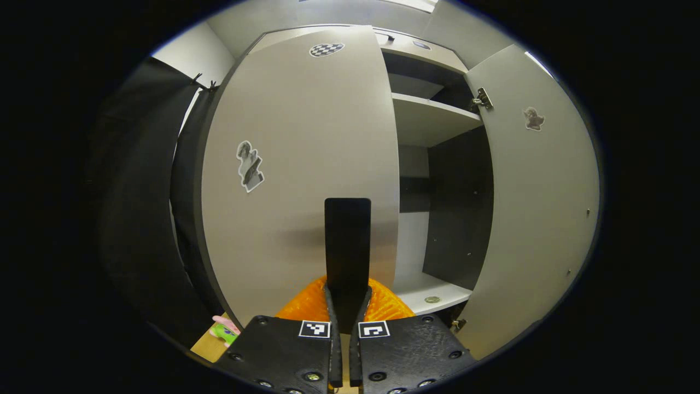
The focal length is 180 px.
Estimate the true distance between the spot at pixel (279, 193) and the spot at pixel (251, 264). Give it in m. Close to 0.111 metres.
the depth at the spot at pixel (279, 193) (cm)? Close to 19.0 centimetres.
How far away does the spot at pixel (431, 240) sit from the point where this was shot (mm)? It's 482 millimetres away.
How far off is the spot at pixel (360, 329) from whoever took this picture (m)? That's 0.060 metres.
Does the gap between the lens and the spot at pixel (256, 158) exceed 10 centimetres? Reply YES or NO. YES
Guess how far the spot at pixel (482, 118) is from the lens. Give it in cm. The spot at pixel (482, 118) sits about 23.0 centimetres away.
